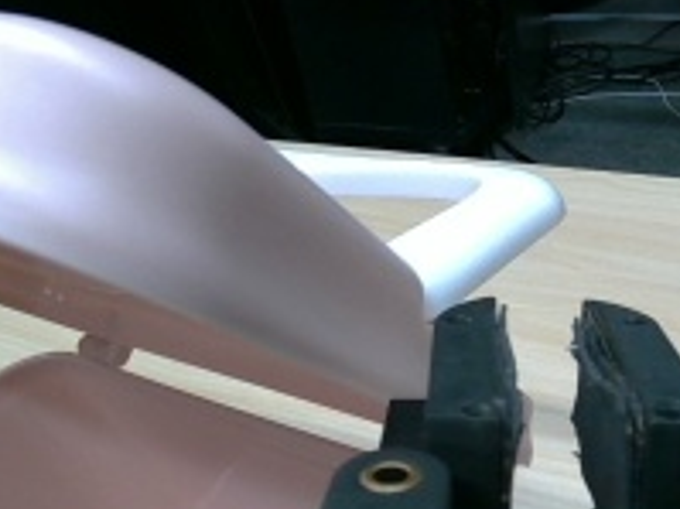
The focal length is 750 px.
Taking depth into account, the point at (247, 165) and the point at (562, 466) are 12 inches apart.
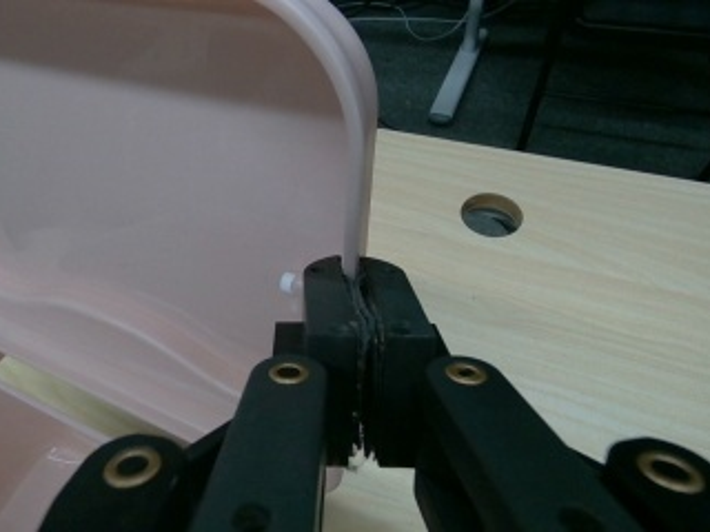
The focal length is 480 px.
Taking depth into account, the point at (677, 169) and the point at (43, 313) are 58 inches apart.
